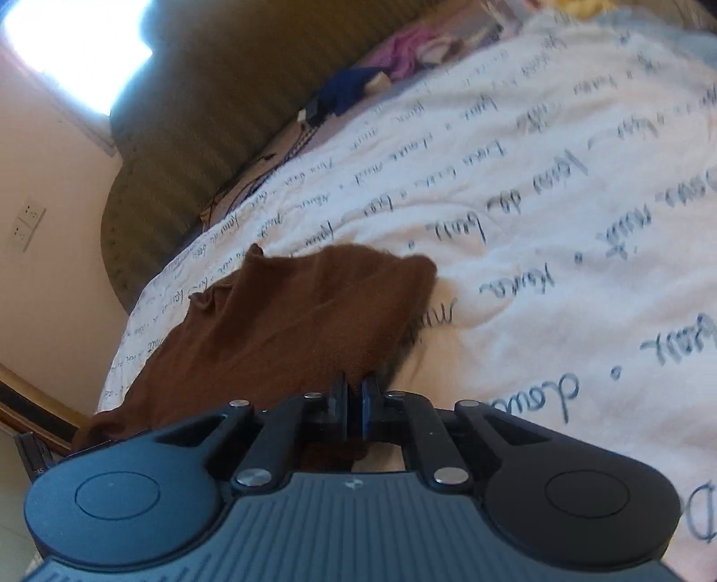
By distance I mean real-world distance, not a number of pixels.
Query: How much distance lies between the spot at pixel (99,366) and the spot at pixel (208,336), point to point? Roughly is fine.
Result: Around 974 mm
Query: How far off is the spot at pixel (513,252) from the bedspread at (537,214)? Roughly is fine.
Result: Around 29 mm
Query: How far from the camera would you say the bedspread at (537,214) is? Roughly is fine.
Result: Around 166 mm
Query: Depth-wise, the spot at pixel (170,348) or the spot at pixel (299,234): which comes first?
Result: The spot at pixel (299,234)
Query: Of the two, the spot at pixel (105,118) and the spot at pixel (208,336), which is closest to the camera?
Result: The spot at pixel (208,336)
Query: Report the depth value at the spot at pixel (99,366). Roughly is fine.
Result: Around 902 mm
Query: Can you measure the spot at pixel (299,234) to the spot at pixel (170,348)? Roughly is fine.
Result: Around 230 mm
